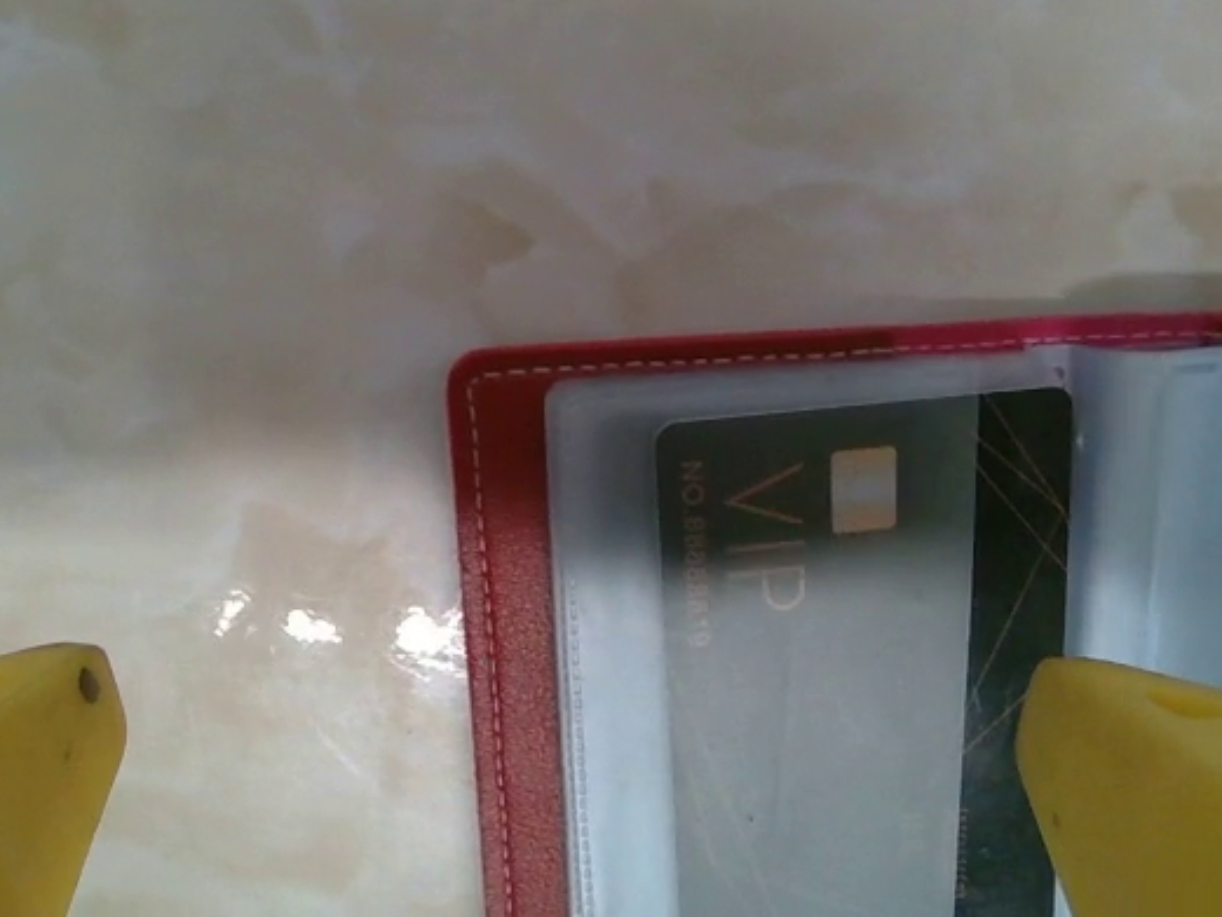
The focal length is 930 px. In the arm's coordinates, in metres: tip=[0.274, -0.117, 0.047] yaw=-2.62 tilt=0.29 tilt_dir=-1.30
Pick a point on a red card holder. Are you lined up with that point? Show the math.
Red card holder: at (498, 388)
Going straight down, the gripper lands at: (553, 566)
Error right in the picture ~ -0.008 m
Error up in the picture ~ 0.025 m
Picture right, in the arm's axes = (cos(yaw), sin(yaw)) = (cos(-2.62), sin(-2.62)) = (-0.867, -0.498)
Picture up, in the arm's axes = (-sin(yaw), cos(yaw)) = (0.498, -0.867)
Move = error right * picture right + error up * picture up = -0.008 * (-0.867, -0.498) + 0.025 * (0.498, -0.867) = (0.019, -0.018) m
New position = tip + move = (0.274, -0.117) + (0.019, -0.018) = (0.293, -0.135) m
Length of the move = sqrt(0.019**2 + (-0.018)**2) = 0.026 m
Lined up (within 0.02 m)? 0.026 >= 0.02, so no
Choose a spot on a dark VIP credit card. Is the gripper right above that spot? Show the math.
Dark VIP credit card: at (864, 559)
Going straight down, the gripper lands at: (553, 566)
Error right in the picture ~ 0.040 m
Error up in the picture ~ 0.003 m
Picture right, in the arm's axes = (cos(yaw), sin(yaw)) = (cos(-2.62), sin(-2.62)) = (-0.867, -0.498)
Picture up, in the arm's axes = (-sin(yaw), cos(yaw)) = (0.498, -0.867)
Move = error right * picture right + error up * picture up = 0.040 * (-0.867, -0.498) + 0.003 * (0.498, -0.867) = (-0.033, -0.023) m
New position = tip + move = (0.274, -0.117) + (-0.033, -0.023) = (0.241, -0.140) m
Length of the move = sqrt((-0.033)**2 + (-0.023)**2) = 0.040 m
Lined up (within 0.02 m)? 0.040 >= 0.02, so no
